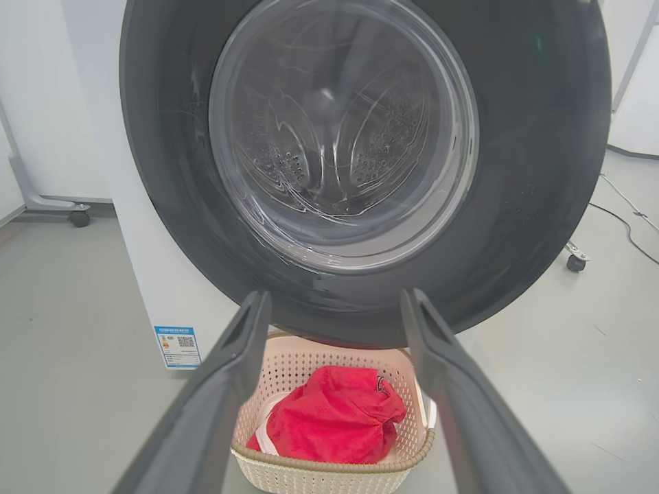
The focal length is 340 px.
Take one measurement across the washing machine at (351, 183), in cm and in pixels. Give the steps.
True span ~ 46.5 cm
Endpoints: (108, 183), (594, 183)
Span in pixels = 594 - 108 = 486 px
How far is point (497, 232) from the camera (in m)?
0.312
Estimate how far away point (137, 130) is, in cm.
31.7
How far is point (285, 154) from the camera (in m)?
0.378
